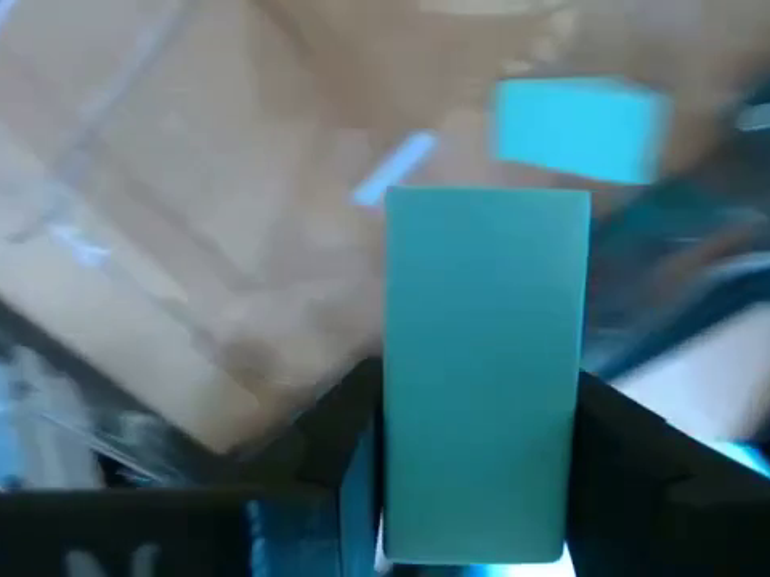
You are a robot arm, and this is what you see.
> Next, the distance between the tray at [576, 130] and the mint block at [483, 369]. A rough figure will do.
The mint block at [483, 369] lies at a distance from the tray at [576, 130] of about 155mm.
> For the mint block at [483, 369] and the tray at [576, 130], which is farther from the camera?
Of the mint block at [483, 369] and the tray at [576, 130], the one with the larger depth is the tray.
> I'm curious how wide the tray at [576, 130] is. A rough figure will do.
To fit around the tray at [576, 130], the fingers should spread 36mm.
